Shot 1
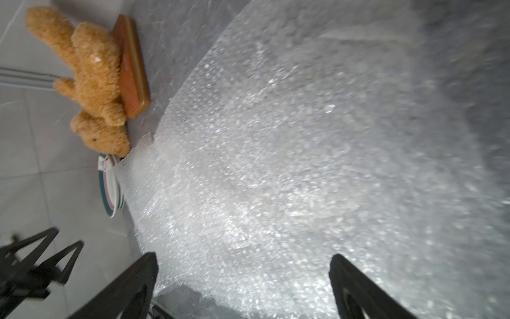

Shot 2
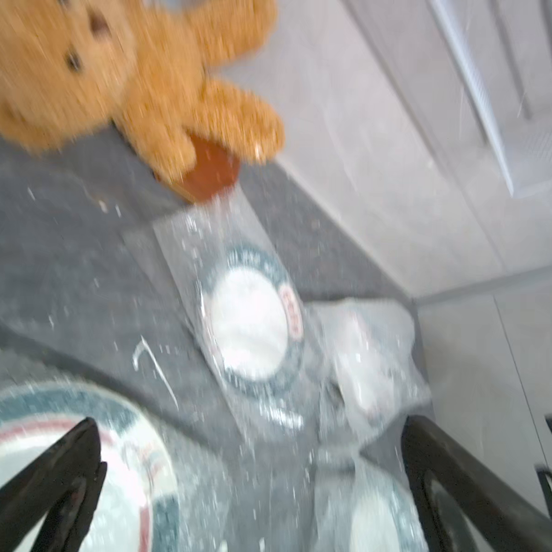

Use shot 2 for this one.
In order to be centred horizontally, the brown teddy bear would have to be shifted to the right.
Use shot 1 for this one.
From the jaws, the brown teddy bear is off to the left as seen in the photo.
